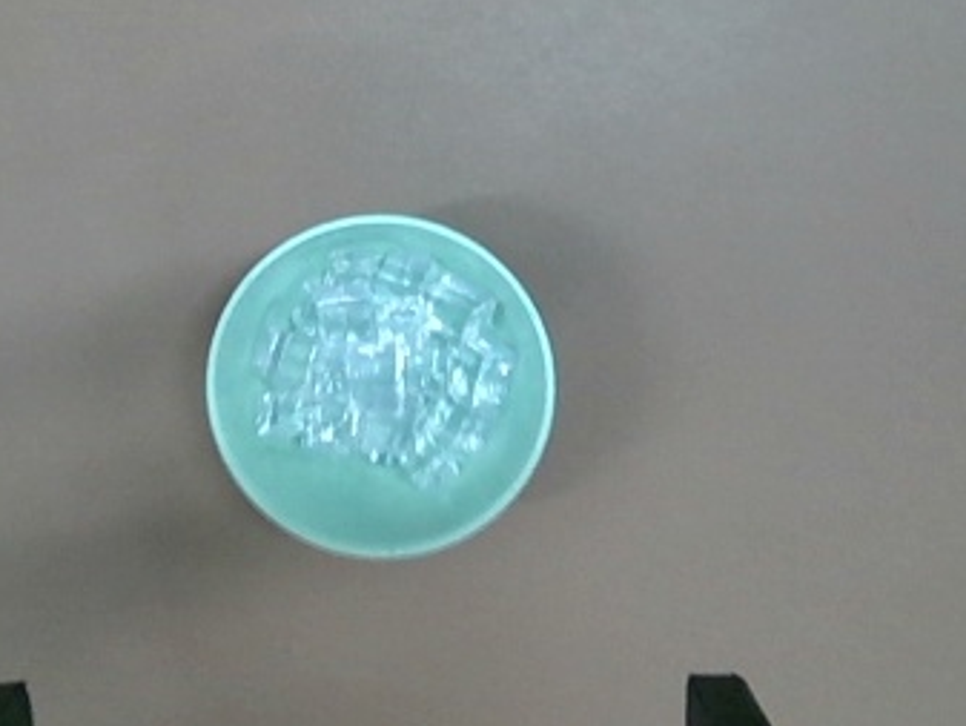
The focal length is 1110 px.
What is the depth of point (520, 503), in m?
0.49
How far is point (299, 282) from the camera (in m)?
0.45
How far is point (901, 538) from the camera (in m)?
0.49
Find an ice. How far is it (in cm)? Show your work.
Pixel: (379, 377)
Endpoints: (268, 321), (505, 399)
Apparent size = √((505 − 268)² + (399 − 321)²) = 250 px
Physical size ≈ 10.1 cm
Depth = focal length × physical size ÷ apparent size = 1110 × 10.1 ÷ 250 = 44.8 cm
